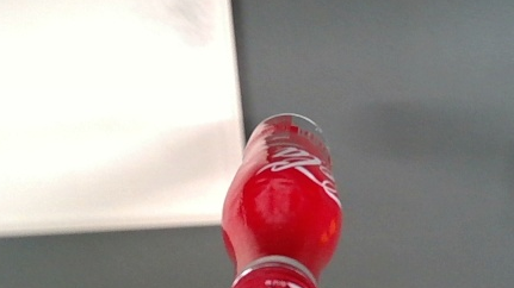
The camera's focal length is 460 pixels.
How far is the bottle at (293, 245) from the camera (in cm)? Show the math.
Actual size ≈ 4.3 cm
Opposite edges: (225, 245), (335, 245)
Size in the image = 335 − 225 = 110 px
Depth = focal length × actual size / size in the image = 460 × 4.3 / 110 = 18.0 cm
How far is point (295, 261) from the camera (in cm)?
14.4
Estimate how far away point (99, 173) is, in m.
0.453
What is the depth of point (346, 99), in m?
0.435
